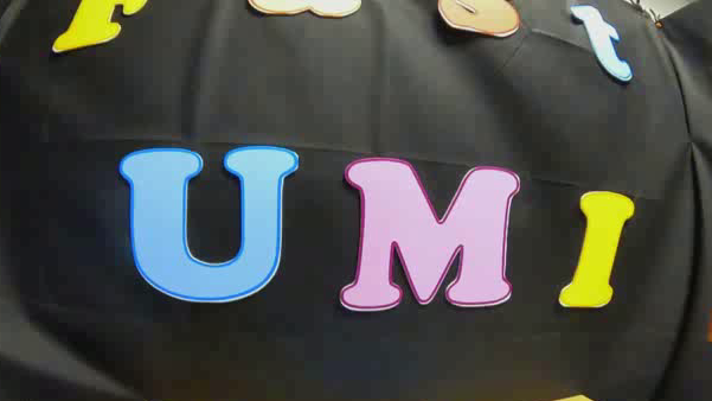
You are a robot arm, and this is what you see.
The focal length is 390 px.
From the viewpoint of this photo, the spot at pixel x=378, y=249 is 68 centimetres away.
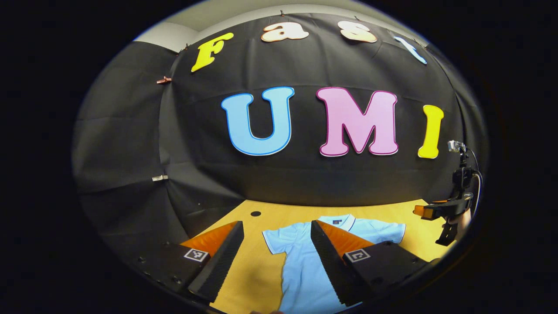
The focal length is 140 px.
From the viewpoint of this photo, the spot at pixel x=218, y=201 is 75 centimetres away.
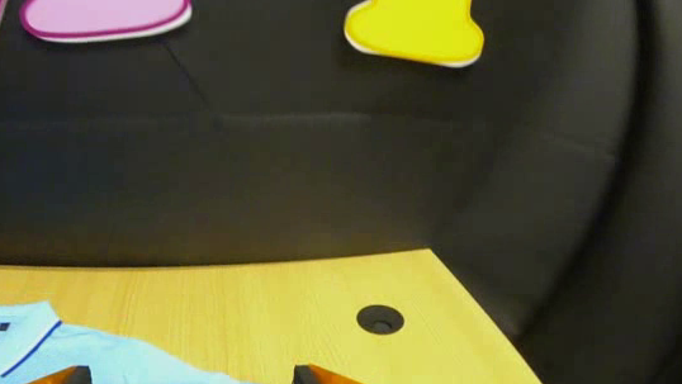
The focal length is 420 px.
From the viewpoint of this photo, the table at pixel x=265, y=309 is 41 centimetres away.
